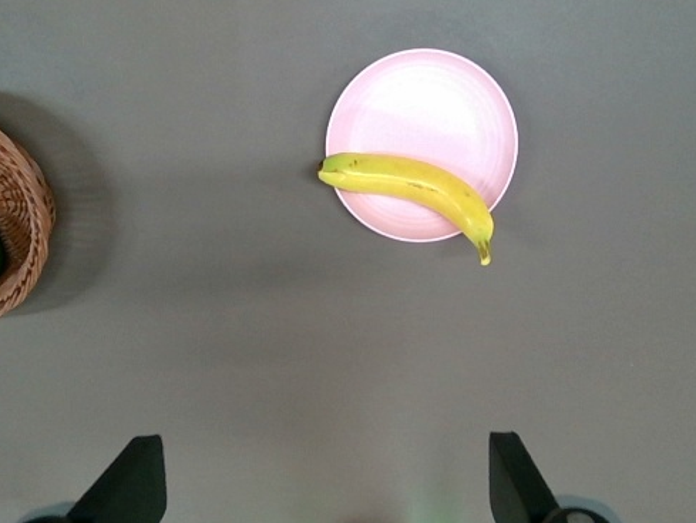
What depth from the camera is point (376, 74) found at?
21.70 inches

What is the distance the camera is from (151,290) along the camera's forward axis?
64.4 cm

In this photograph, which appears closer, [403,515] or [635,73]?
[635,73]

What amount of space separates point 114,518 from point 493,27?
552 mm

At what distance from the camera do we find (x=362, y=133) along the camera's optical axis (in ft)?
1.879

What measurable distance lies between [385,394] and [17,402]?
456 millimetres

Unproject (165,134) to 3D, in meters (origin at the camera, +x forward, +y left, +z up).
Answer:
(0.591, 0.195, 0.136)

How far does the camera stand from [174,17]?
55.5 cm

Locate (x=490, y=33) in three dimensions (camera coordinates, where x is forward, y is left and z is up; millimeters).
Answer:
(548, -145, 232)

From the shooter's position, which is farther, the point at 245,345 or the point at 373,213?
the point at 245,345

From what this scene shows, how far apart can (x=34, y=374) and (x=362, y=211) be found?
45.0 centimetres

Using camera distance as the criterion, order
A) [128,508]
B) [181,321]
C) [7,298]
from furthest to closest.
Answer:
1. [181,321]
2. [7,298]
3. [128,508]

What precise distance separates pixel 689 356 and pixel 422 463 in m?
0.349

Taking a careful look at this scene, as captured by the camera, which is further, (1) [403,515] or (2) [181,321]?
(1) [403,515]

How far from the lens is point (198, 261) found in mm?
632

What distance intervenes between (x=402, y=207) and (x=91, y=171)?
0.341m

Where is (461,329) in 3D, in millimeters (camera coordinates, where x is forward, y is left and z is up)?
(646, -134, -80)

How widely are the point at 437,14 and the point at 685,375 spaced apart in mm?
511

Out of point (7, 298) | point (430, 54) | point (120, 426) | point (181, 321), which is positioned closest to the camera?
point (430, 54)

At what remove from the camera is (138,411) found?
693 mm

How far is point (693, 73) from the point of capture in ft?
1.807

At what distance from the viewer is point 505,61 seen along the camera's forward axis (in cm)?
55.5

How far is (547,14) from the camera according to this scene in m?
0.540
